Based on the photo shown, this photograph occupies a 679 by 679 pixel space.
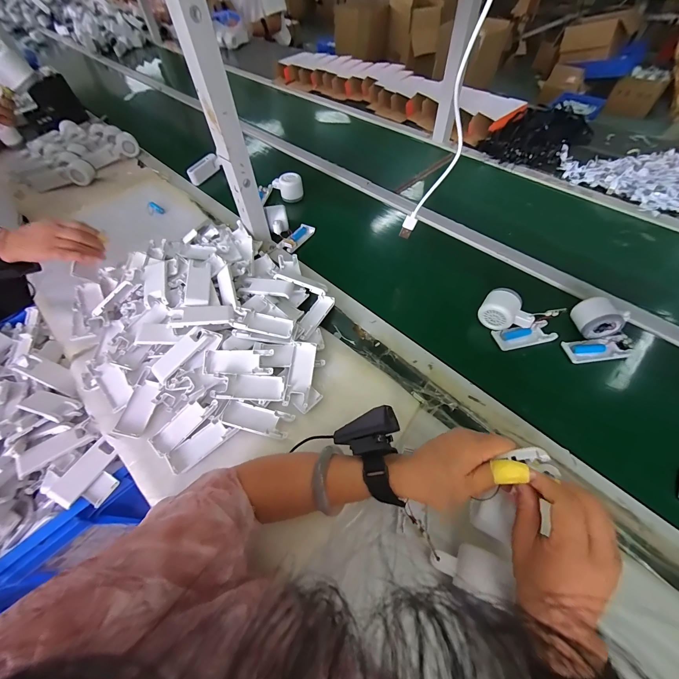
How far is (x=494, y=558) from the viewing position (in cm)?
31.4

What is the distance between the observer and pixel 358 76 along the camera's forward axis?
1.230 meters

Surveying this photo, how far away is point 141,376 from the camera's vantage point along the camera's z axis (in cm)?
47.5

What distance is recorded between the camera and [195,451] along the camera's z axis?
0.447 metres

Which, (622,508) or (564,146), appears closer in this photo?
(622,508)

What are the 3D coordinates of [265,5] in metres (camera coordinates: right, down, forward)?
(-0.444, -2.003, 1.833)

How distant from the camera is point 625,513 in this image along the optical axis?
37.2 centimetres

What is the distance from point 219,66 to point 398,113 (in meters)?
0.816

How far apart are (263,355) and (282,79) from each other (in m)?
1.415

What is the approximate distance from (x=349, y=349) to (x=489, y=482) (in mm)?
286

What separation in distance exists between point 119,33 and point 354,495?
8.742ft

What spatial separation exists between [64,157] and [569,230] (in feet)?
4.472

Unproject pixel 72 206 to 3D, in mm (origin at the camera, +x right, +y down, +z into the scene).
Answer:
(-782, -389, 895)

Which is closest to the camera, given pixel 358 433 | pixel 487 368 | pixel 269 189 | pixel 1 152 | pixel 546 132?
pixel 358 433

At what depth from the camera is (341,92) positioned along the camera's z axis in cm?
121.5

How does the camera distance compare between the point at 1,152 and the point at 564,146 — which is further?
the point at 1,152

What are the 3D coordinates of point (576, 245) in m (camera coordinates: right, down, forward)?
(0.514, -0.203, 0.662)

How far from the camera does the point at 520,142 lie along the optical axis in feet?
2.938

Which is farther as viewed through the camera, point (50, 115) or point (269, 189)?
point (50, 115)

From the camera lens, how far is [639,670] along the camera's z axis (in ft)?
0.995

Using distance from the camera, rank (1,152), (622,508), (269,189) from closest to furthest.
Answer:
(622,508), (269,189), (1,152)

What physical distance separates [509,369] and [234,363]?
18.68 inches

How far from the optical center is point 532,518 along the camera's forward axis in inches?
10.56
